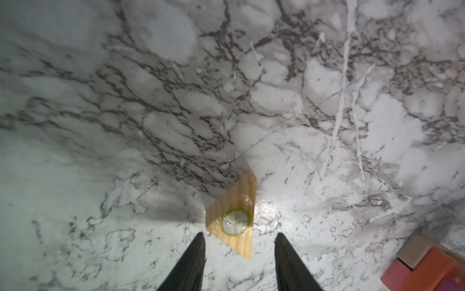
Q: Work out how the tool tip must move in its own frame to touch the tower @ (427,267).
A: 18.2 cm right, 7.6 cm down, 2.8 cm forward
